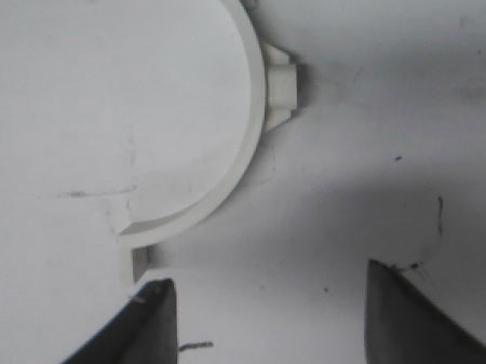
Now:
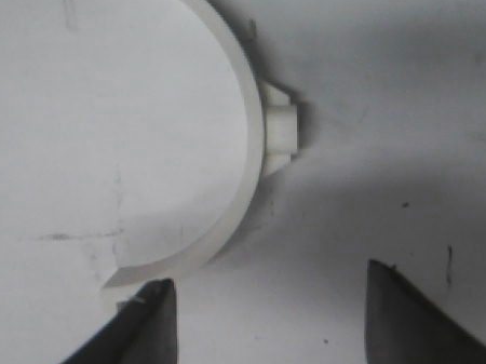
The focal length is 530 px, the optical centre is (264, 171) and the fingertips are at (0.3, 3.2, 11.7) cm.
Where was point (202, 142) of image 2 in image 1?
[208, 103]
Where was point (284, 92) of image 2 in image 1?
[284, 52]
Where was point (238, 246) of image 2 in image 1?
[242, 201]
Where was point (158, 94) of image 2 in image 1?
[168, 60]
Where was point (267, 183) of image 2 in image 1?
[268, 138]
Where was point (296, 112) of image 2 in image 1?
[295, 73]
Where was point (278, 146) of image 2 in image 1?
[278, 102]
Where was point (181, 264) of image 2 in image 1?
[189, 219]
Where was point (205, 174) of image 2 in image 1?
[211, 133]
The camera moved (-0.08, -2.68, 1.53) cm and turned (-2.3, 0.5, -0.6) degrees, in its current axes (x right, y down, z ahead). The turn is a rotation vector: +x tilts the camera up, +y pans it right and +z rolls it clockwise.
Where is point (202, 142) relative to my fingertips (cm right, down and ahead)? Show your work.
In image 1: (208, 103)
Lens distortion: small
Without the rotation = (208, 103) rotated by (2.3, -0.5, 0.6) degrees = (204, 81)
Disparity in y = 81 − 142 = -61 px
Pixels from centre = 81 − 171 = -90 px
Depth = (focal length × move down − pixels from centre × move ahead) ÷ disparity = (530 × (-2.68) − (-90) × 1.53) ÷ (-61) = (-1420.4 − (-137.7)) ÷ (-61) = -1282.7 ÷ (-61) = 21.0 cm
Right of the camera = (x − centre x) × depth ÷ focal length = (202 − 264) × 21.0 ÷ 530 = -2.5 cm
Down from the camera = (y − centre y) × depth ÷ focal length = (142 − 171) × 21.0 ÷ 530 = -1.1 cm
From the fingertips = (right, down, depth) − fingertips = (-2.5, -1.1, 21.0) − (0.3, 3.2, 11.7) = (-2.8, -4.3, 9.3) cm
Between the fingers? no
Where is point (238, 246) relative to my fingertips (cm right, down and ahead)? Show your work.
In image 1: (242, 201)
Lens distortion: small
Without the rotation = (242, 201) rotated by (2.3, -0.5, 0.6) degrees = (237, 179)
Disparity in y = 179 − 246 = -67 px
Pixels from centre = 179 − 171 = 8 px
Depth = (focal length × move down − pixels from centre × move ahead) ÷ disparity = (530 × (-2.68) − 8 × 1.53) ÷ (-67) = (-1420.4 − 12.24) ÷ (-67) = -1432.64 ÷ (-67) = 21.4 cm
Right of the camera = (x − centre x) × depth ÷ focal length = (238 − 264) × 21.4 ÷ 530 = -1.0 cm
Down from the camera = (y − centre y) × depth ÷ focal length = (246 − 171) × 21.4 ÷ 530 = 3.0 cm
From the fingertips = (right, down, depth) − fingertips = (-1.0, 3.0, 21.4) − (0.3, 3.2, 11.7) = (-1.3, -0.2, 9.7) cm
Between the fingers? no
